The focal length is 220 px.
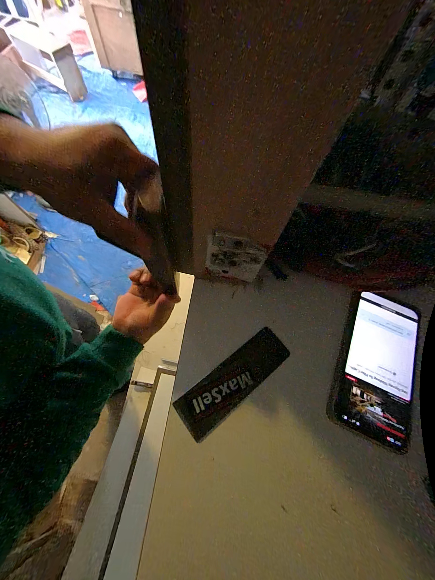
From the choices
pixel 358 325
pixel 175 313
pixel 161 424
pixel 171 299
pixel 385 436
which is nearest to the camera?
pixel 385 436

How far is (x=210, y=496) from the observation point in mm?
242

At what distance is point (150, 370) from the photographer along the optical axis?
0.768 meters

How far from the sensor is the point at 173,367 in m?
0.767

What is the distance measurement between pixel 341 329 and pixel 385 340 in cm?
4.8

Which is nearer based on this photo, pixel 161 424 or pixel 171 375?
pixel 161 424

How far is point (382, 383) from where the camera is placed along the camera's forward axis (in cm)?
23.4

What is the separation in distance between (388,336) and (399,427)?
9.3 cm

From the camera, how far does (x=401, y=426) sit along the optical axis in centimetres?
21.9

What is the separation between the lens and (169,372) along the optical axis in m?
0.736

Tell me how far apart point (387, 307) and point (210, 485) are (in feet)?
0.997

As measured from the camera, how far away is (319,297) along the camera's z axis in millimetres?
282

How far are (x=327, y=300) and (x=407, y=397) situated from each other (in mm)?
126

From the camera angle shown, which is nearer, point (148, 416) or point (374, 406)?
point (374, 406)

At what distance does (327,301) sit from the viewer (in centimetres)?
27.8

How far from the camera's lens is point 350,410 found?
22.1 cm

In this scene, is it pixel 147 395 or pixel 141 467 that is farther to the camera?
pixel 147 395

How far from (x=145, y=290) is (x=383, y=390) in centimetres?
34.6

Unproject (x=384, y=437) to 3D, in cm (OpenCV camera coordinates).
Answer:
(16.5, 14.6, 21.3)

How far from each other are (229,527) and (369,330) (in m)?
0.258

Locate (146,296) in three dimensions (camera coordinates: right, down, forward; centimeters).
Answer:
(-12.2, 1.1, 36.6)

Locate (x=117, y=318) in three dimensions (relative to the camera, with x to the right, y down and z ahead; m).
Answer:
(-0.161, 0.046, 0.342)

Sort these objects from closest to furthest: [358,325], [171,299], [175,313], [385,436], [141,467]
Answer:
[385,436], [358,325], [171,299], [141,467], [175,313]
